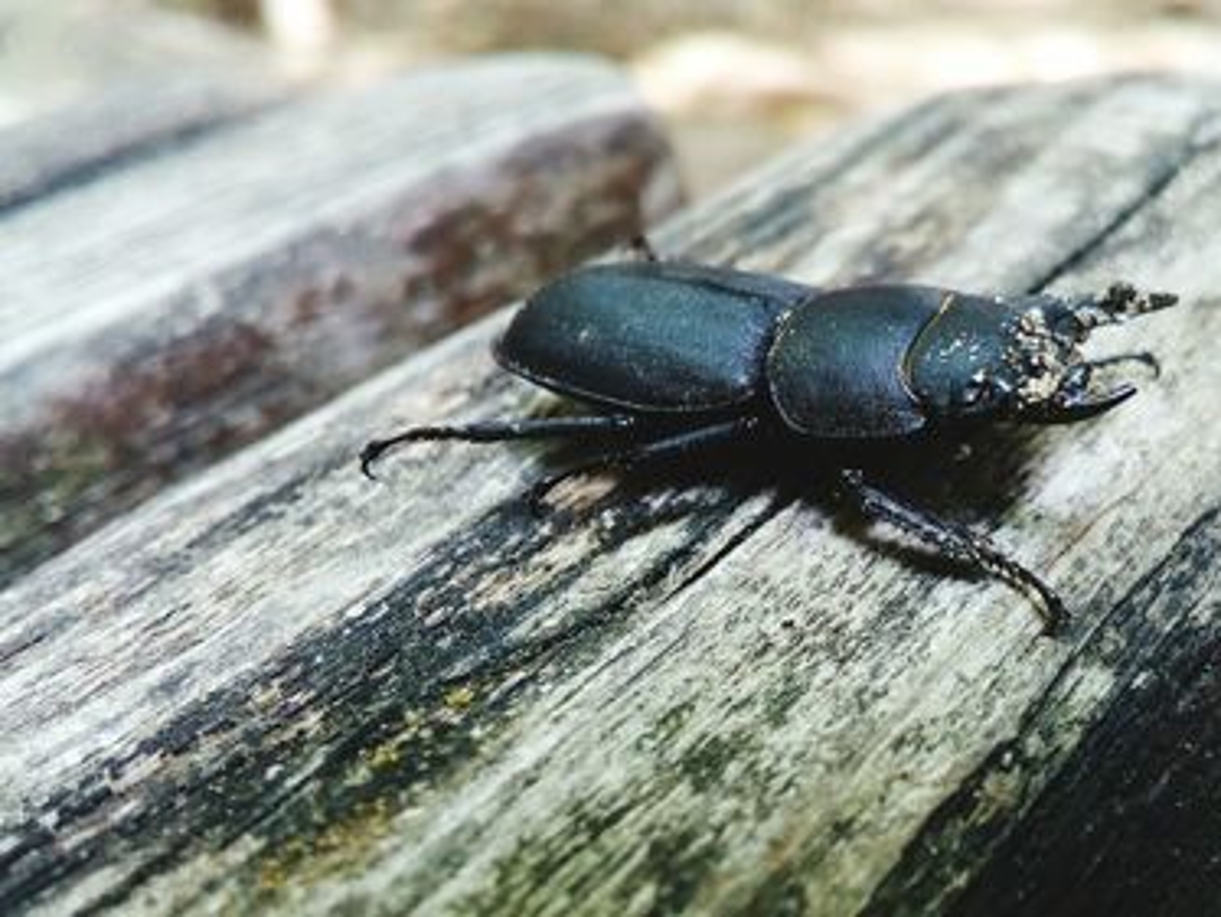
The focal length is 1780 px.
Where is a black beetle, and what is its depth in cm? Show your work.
Location: (798, 376)
Edge pixels: (373, 442), (1131, 389)
Apparent size = sqrt((1131 - 373)**2 + (442 - 389)**2) = 760 px
Physical size ~ 3.0 cm
Distance from the camera = focal length * physical size / apparent size = 1780 * 3.0 / 760 = 7.0 cm
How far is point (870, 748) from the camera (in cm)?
5.7
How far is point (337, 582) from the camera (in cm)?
6.4
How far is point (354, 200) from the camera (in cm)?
8.6
